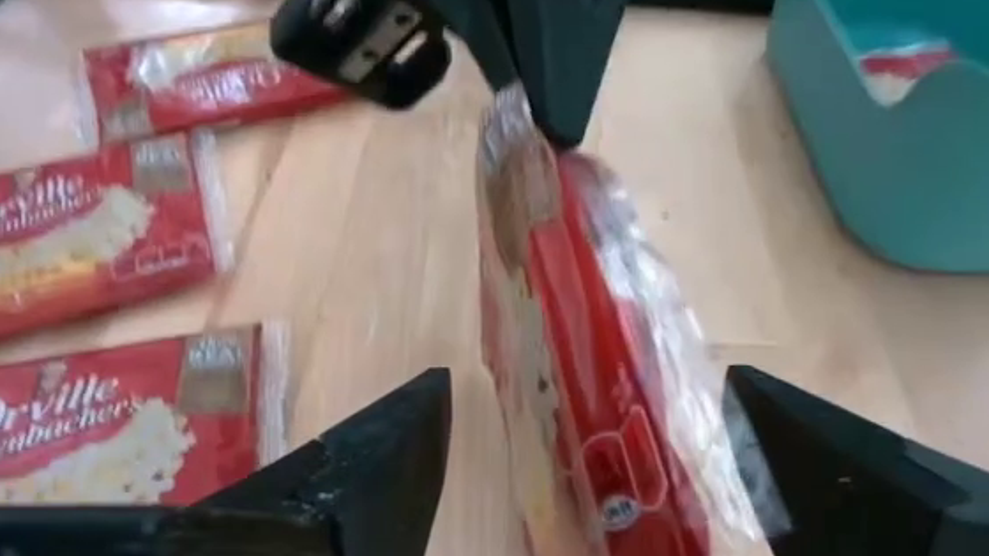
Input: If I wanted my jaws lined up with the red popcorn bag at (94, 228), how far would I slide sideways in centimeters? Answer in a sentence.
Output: The sideways correction needed to align the end effector with the red popcorn bag at (94, 228) is 22.3 centimeters left.
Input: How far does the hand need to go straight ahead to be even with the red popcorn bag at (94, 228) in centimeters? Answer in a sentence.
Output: The red popcorn bag at (94, 228) lies ahead of the gripper tips, along the gripper axis, by 17.1 centimeters.
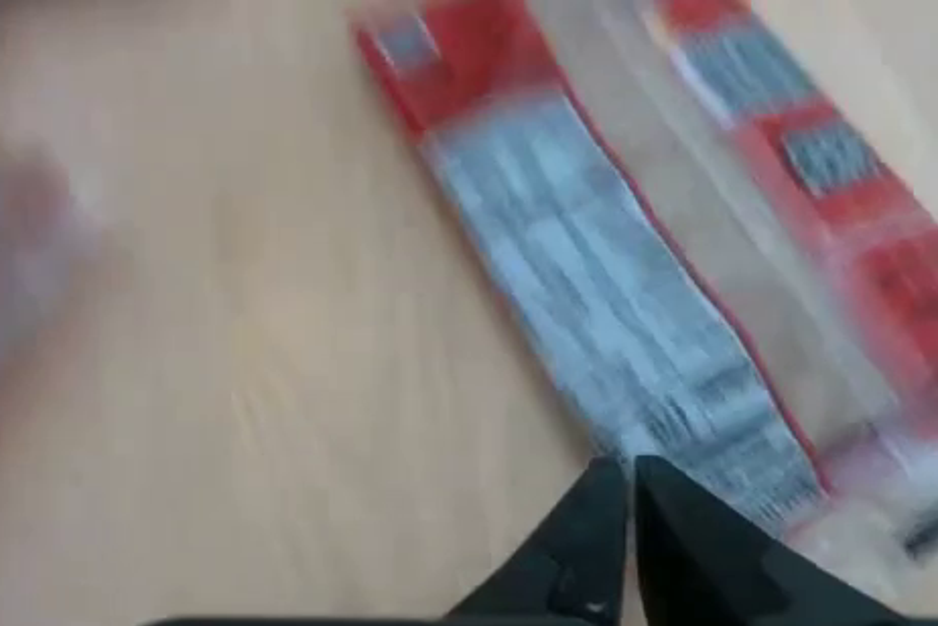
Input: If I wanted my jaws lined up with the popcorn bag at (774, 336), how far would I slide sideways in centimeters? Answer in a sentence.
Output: The sideways correction needed to align the end effector with the popcorn bag at (774, 336) is 3.5 centimeters right.
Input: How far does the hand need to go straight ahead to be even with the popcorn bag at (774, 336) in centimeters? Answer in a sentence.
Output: The popcorn bag at (774, 336) lies ahead of the gripper tips, along the gripper axis, by 3.7 centimeters.
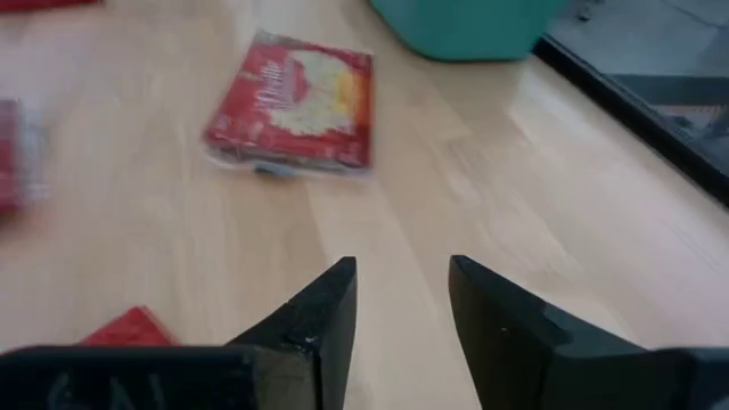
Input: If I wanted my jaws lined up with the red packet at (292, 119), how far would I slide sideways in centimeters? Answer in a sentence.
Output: The sideways correction needed to align the end effector with the red packet at (292, 119) is 6.1 centimeters left.
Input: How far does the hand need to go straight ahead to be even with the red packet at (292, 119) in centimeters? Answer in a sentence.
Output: The red packet at (292, 119) lies ahead of the gripper tips, along the gripper axis, by 15.8 centimeters.
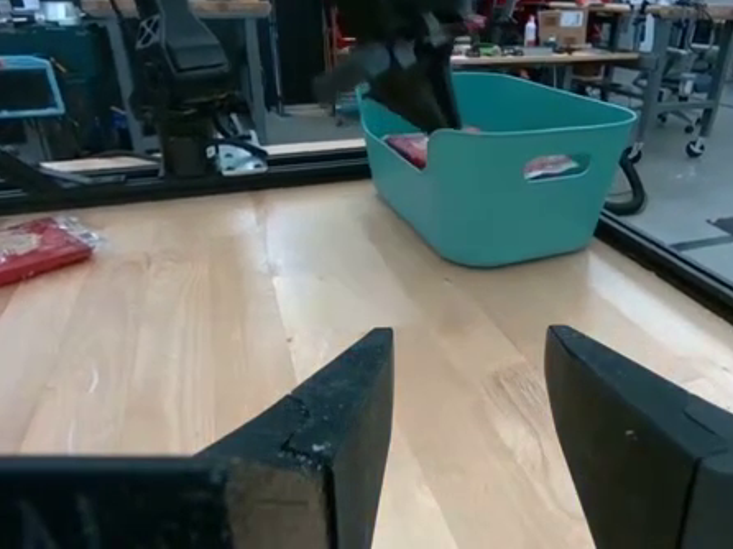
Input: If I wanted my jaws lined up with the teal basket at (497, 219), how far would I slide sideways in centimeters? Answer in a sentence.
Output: The sideways correction needed to align the end effector with the teal basket is 5.1 centimeters right.
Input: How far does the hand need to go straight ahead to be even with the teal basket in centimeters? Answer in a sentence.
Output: The teal basket lies ahead of the gripper tips, along the gripper axis, by 30.5 centimeters.
